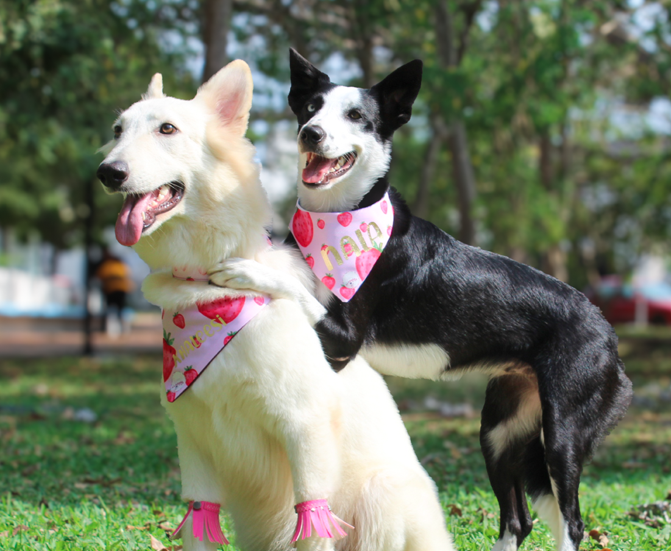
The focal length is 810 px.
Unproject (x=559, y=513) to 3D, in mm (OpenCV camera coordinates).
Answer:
(897, 955, 3258)

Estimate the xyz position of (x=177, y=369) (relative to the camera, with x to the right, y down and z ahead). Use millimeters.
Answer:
(-562, 334, 2868)

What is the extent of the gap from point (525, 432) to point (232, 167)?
1671mm

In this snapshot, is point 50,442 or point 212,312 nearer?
point 212,312

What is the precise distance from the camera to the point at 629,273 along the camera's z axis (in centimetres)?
3896

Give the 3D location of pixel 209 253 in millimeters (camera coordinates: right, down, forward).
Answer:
(-438, -77, 2830)

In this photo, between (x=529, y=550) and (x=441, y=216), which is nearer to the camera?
(x=529, y=550)

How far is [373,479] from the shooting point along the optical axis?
2991 millimetres

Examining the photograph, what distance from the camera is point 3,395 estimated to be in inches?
367

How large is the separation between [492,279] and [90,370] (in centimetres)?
1002

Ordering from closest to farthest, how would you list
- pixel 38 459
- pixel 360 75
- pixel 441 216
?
pixel 38 459 < pixel 360 75 < pixel 441 216

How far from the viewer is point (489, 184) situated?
15951 millimetres

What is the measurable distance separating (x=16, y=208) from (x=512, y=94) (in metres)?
25.5

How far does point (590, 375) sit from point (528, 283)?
1.39 ft

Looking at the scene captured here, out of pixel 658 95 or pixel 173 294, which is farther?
pixel 658 95

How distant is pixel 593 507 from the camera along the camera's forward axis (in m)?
4.41

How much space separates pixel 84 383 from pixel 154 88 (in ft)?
27.6

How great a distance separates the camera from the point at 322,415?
111 inches

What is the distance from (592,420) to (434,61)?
26.7 ft

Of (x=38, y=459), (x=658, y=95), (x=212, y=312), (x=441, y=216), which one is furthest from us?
(x=441, y=216)

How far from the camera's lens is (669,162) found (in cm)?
2009

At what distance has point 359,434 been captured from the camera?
301 centimetres

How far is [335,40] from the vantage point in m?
10.9
